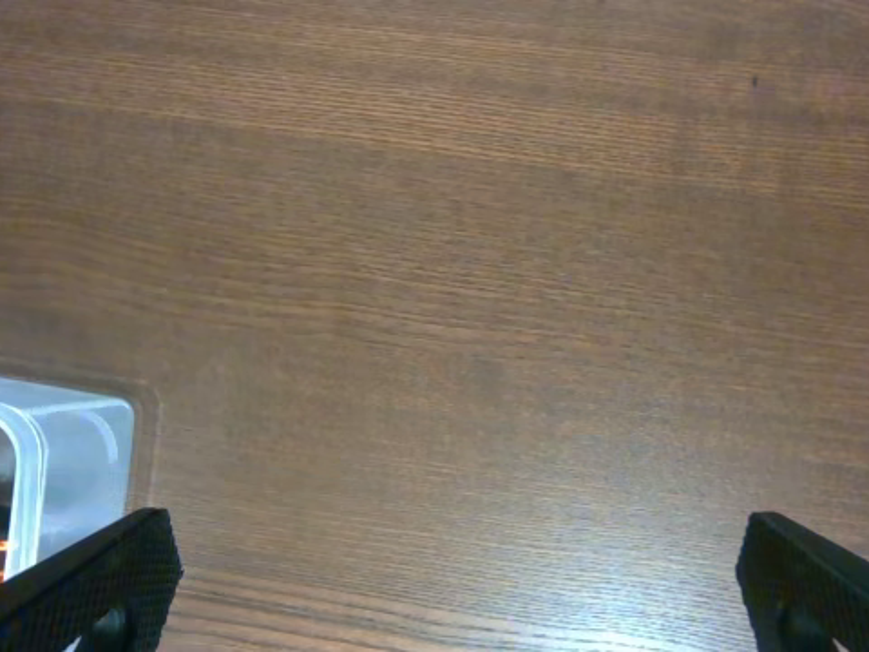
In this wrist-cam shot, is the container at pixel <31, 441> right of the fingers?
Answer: No.
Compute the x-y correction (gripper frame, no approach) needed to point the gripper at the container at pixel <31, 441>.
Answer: Left by 6.1 in / down by 2.3 in.
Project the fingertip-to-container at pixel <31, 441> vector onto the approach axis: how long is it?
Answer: Approx. 4.1 in.
